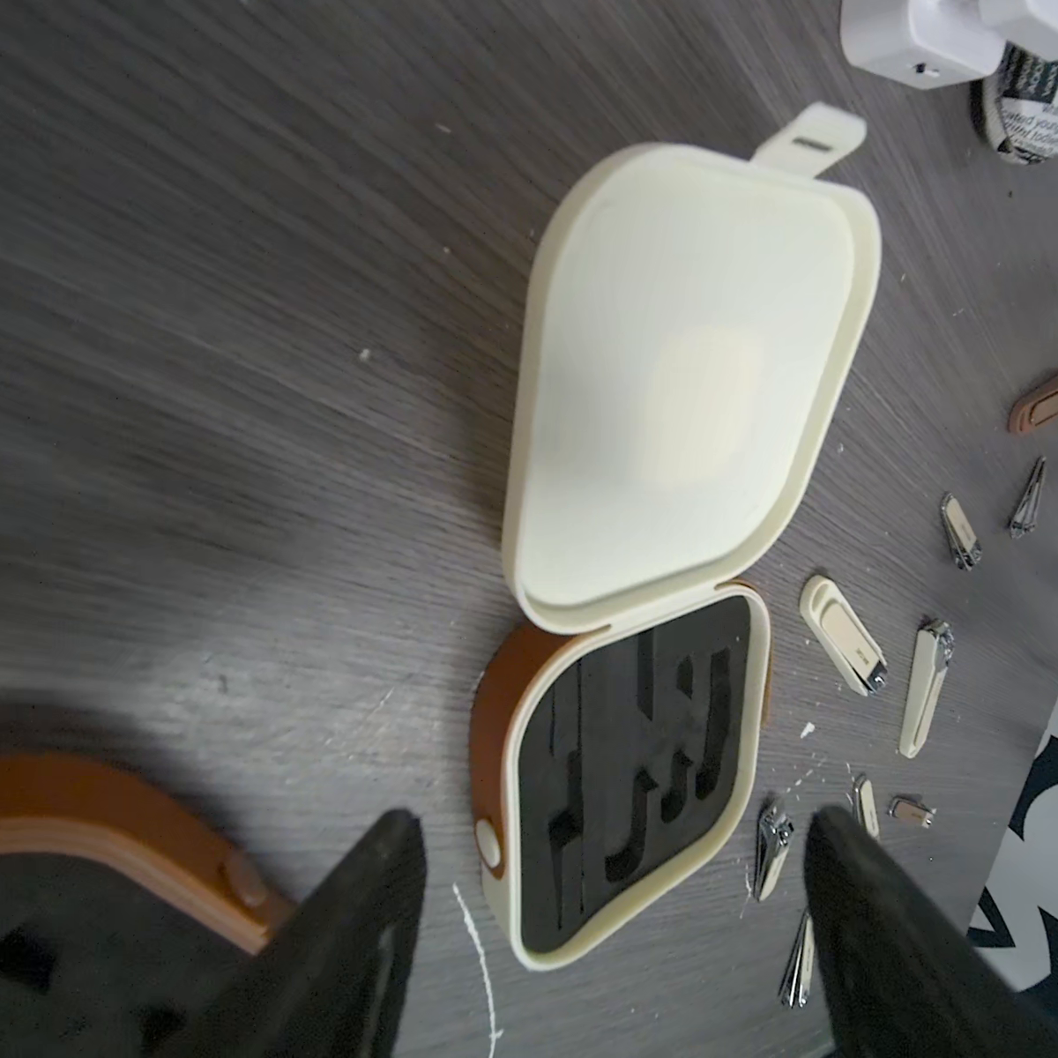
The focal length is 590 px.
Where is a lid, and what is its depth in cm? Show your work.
Position in the image: (708, 262)
Endpoints: (667, 611), (717, 154)
Size in the image = √((717 - 667)² + (611 - 154)²) = 460 px
Physical size ≈ 10.5 cm
Distance = focal length × physical size / size in the image = 590 × 10.5 / 460 = 13.5 cm
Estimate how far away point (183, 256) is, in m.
0.101
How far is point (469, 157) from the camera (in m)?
0.126
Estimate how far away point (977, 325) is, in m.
0.296
